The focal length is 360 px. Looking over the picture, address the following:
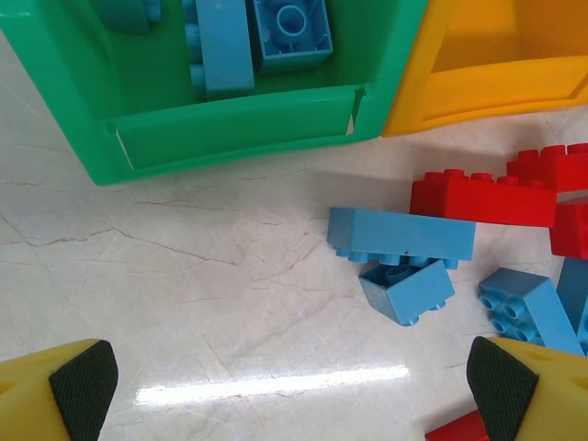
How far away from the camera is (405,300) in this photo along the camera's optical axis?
0.17 meters

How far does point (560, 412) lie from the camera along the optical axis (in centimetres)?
6.3

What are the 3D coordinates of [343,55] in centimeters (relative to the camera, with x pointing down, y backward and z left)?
(-7.3, -15.7, -2.4)

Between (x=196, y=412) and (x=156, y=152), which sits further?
(x=196, y=412)

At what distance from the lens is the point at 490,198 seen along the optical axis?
0.567 ft

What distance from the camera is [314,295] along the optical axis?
0.19m

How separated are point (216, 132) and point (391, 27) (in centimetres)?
7.0

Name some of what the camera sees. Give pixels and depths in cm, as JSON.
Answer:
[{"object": "green bin", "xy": [231, 137], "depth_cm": 13.7}]

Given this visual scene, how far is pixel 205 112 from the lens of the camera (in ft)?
0.42

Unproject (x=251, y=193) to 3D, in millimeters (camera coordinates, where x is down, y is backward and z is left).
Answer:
(-14, -179, 18)

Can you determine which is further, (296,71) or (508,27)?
(508,27)

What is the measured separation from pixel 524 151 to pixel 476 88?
0.07m

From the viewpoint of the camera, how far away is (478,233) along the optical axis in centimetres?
20.9

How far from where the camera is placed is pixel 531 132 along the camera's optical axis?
0.21 metres

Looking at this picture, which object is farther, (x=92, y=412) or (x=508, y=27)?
(x=508, y=27)

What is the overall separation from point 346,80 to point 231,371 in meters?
0.15

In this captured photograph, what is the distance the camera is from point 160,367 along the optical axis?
0.17 metres

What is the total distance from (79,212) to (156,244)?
3.6cm
